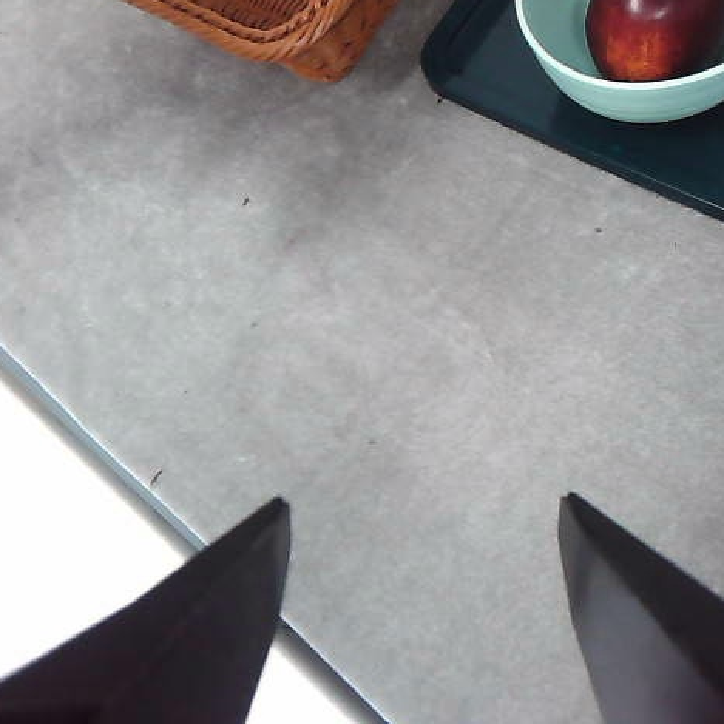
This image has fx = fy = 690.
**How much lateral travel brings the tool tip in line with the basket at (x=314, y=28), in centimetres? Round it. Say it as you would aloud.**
left five centimetres

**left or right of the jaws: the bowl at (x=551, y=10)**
right

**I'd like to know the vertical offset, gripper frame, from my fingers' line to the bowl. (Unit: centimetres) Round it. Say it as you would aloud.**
up ten centimetres

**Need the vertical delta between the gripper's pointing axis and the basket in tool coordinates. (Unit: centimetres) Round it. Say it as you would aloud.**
up ten centimetres

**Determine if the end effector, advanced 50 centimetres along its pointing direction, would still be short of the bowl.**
no

